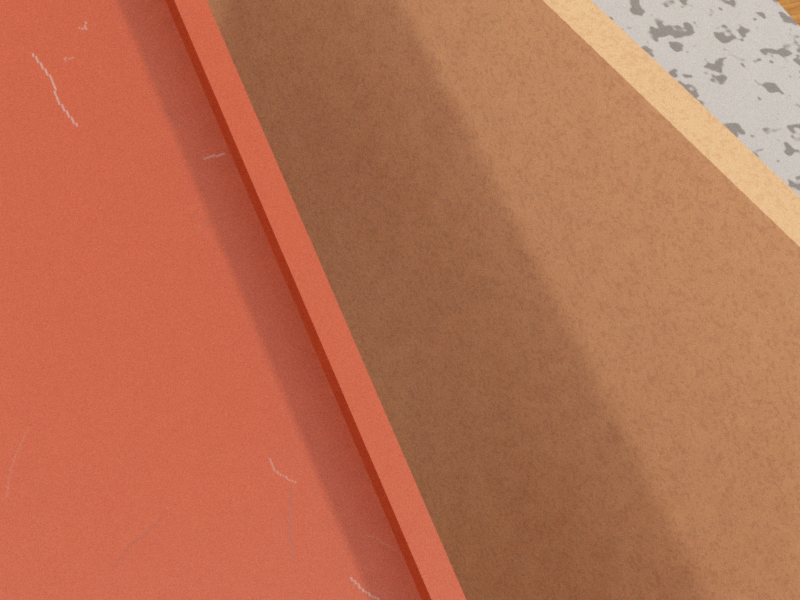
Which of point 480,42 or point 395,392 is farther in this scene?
point 395,392

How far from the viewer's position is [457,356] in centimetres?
26.7

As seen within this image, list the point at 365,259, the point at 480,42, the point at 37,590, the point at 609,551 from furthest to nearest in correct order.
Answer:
1. the point at 365,259
2. the point at 609,551
3. the point at 480,42
4. the point at 37,590

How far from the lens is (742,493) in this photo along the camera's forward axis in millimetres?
222

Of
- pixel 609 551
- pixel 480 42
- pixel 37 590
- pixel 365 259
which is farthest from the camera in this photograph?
pixel 365 259

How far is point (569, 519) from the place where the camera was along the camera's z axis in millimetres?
258

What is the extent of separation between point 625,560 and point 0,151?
0.12 meters

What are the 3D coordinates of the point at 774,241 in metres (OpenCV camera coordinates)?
(0.046, -0.007, 0.199)

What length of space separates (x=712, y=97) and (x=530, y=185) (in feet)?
1.12

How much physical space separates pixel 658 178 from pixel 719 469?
4.2cm

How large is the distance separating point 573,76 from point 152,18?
58 mm

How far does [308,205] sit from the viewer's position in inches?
11.32

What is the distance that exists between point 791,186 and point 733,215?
0.35m

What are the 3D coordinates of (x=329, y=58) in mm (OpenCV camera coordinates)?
(-11, -39, 264)

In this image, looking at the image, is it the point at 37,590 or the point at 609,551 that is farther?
the point at 609,551

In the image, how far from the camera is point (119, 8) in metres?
0.20

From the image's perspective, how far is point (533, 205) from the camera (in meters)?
0.23

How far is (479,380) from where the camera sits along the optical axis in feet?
0.87

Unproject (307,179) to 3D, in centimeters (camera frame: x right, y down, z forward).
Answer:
(-1.6, -2.1, 28.4)

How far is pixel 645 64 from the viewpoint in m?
0.21

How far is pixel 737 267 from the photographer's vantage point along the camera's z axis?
0.675 ft

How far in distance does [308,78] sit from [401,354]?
0.164ft
